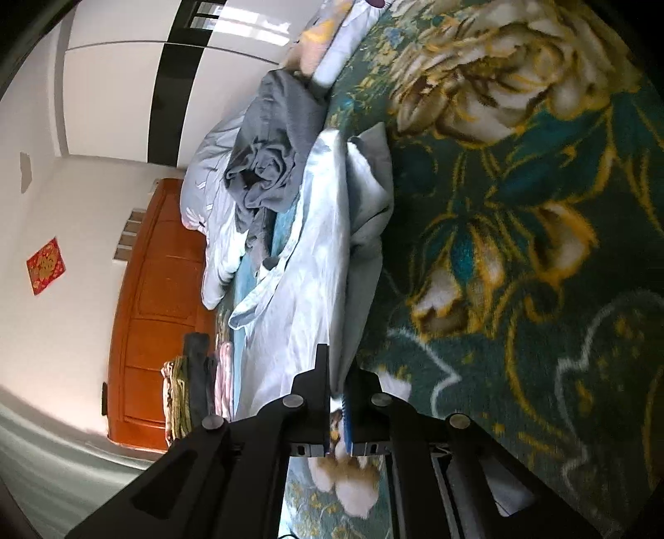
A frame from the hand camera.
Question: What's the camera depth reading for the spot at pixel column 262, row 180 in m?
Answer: 0.455m

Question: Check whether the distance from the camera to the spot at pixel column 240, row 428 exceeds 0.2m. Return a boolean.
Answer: False

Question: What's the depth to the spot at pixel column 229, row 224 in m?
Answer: 0.789m

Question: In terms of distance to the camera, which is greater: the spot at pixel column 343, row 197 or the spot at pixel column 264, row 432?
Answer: The spot at pixel column 343, row 197

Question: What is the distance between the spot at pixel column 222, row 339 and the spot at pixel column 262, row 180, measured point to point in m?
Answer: 0.742m

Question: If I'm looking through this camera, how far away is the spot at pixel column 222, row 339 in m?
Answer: 0.972m

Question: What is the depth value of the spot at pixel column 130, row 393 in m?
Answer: 0.886m

